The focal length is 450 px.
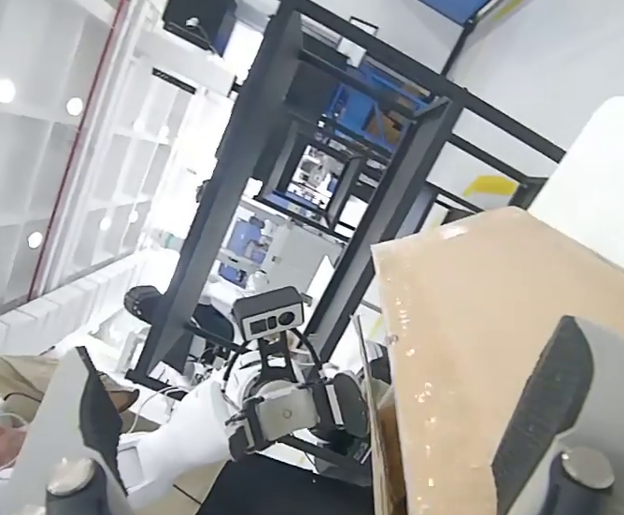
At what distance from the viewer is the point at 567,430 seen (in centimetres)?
7.1

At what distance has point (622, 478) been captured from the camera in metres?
0.07

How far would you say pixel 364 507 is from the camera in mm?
921

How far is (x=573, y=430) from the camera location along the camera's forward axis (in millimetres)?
70

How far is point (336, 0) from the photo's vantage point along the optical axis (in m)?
3.83

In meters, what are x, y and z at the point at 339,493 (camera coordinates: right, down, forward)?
(0.053, 0.513, 0.923)

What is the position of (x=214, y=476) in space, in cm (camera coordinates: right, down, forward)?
(-20.4, 45.5, 89.6)

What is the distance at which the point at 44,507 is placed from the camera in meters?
0.07

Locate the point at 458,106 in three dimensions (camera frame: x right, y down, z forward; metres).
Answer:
(0.259, -0.263, 0.825)

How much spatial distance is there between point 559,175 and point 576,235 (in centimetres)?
14.2

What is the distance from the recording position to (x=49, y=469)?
81mm

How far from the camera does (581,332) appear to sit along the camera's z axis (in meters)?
0.09

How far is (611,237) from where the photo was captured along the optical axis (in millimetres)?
470

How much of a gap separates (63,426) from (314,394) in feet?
1.14

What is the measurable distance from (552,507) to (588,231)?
21.17 inches
